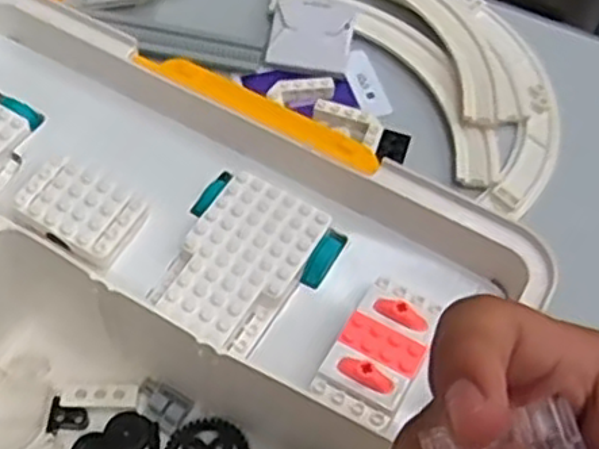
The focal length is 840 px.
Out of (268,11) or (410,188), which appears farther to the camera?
(268,11)

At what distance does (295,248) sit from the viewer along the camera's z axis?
34.6 cm

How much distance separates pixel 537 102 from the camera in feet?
1.606

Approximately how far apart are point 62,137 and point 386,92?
7.82 inches

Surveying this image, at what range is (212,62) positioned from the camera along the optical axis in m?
0.490

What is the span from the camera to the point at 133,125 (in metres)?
0.385

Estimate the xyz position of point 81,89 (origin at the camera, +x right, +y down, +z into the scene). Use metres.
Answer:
(-0.102, -0.063, 0.390)

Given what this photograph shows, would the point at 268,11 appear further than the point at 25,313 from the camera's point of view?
Yes

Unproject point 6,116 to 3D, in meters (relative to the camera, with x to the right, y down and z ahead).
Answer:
(-0.129, -0.047, 0.367)

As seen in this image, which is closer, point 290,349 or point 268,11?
point 290,349

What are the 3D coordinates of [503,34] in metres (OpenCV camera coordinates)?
(0.128, -0.119, 0.519)

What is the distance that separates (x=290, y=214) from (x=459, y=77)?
18.1 centimetres

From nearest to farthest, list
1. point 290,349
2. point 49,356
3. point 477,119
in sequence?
point 290,349 → point 49,356 → point 477,119

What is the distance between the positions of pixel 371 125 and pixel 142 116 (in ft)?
0.421

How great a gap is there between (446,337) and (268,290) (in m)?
0.150

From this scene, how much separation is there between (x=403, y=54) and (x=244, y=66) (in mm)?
97

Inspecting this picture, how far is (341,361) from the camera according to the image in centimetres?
31.6

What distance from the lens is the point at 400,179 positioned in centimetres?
35.5

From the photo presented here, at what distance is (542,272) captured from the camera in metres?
0.334

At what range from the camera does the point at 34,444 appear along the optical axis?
350mm

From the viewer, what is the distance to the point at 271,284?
337 millimetres

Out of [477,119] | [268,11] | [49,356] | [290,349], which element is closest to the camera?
[290,349]

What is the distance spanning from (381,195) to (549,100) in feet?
0.597
